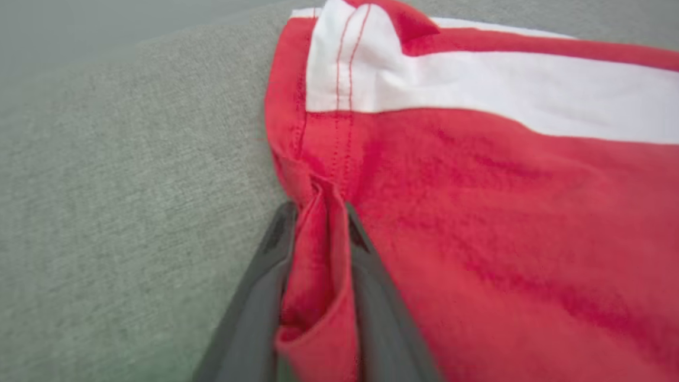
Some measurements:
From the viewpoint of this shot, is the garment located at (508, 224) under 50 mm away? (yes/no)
no
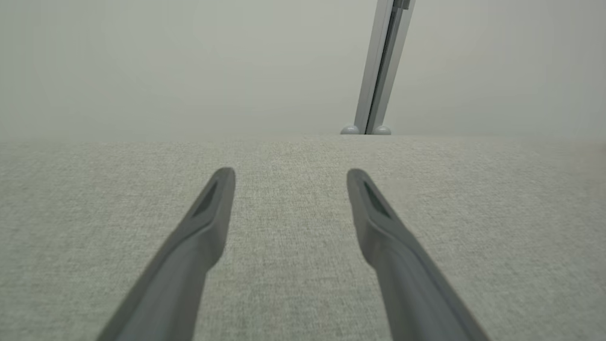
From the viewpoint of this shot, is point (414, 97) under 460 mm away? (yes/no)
no
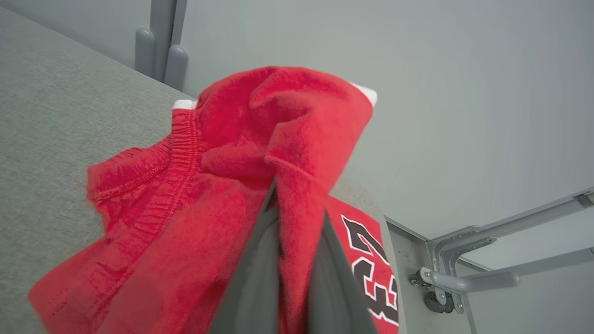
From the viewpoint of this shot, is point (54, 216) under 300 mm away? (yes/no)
yes
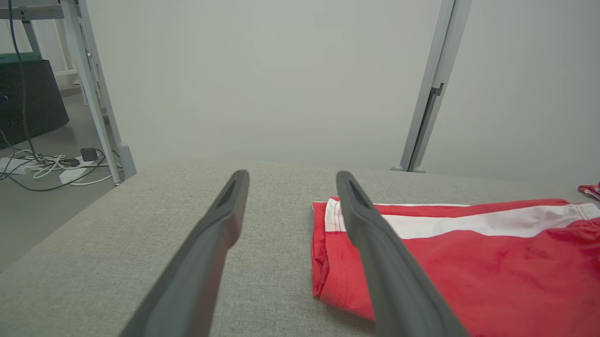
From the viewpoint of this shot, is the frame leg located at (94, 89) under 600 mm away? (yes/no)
no
